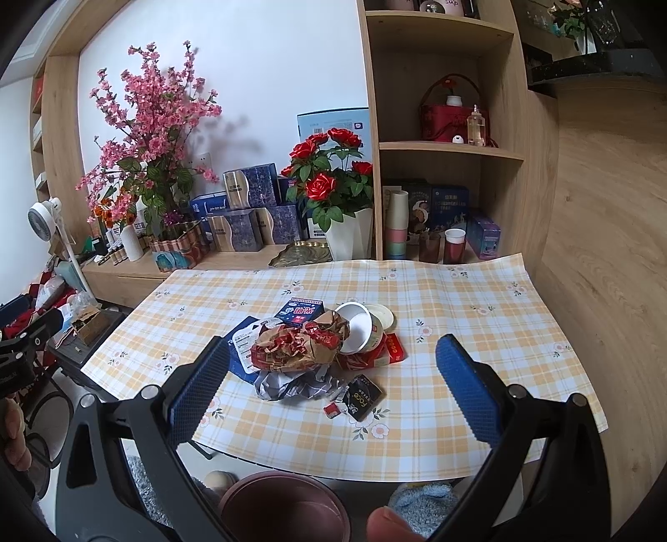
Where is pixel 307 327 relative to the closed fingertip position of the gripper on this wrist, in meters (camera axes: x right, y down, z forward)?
(-0.038, 0.045, 0.212)

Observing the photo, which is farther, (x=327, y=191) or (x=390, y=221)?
(x=390, y=221)

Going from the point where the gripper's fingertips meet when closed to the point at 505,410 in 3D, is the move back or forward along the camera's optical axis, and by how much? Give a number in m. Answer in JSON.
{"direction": "back", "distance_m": 0.071}

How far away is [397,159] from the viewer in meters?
0.888

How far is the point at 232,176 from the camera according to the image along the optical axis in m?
0.888

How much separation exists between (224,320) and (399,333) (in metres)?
0.419

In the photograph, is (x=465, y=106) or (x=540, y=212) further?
(x=465, y=106)

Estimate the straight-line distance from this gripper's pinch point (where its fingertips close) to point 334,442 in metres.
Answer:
0.293

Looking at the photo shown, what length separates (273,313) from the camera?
1.984 ft

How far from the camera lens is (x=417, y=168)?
0.891 m

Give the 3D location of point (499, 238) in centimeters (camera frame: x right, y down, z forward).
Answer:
(55.0, -9.6, 72.5)

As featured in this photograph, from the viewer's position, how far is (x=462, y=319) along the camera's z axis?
51.7 cm

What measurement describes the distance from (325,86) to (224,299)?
837mm

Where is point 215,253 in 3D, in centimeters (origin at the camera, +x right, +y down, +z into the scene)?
(-51.8, -5.9, 103.6)

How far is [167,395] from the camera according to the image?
0.211 ft

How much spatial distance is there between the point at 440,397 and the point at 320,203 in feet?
1.785

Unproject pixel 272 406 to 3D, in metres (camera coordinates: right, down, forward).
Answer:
(-0.104, 0.235, 0.380)

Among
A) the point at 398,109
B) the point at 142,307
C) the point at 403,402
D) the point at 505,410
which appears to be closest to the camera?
the point at 505,410

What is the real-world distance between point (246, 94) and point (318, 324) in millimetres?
1026

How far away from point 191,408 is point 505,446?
0.324 ft

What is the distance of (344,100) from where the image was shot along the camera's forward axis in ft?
2.688

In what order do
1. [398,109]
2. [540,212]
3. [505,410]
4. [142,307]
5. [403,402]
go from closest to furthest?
[505,410] < [403,402] < [540,212] < [142,307] < [398,109]

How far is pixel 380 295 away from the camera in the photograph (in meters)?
0.630

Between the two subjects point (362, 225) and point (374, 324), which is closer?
point (374, 324)

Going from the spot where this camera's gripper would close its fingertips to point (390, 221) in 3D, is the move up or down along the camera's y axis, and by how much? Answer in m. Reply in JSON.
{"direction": "up", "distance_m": 0.169}

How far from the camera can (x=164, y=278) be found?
93.2cm

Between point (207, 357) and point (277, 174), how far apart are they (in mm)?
1029
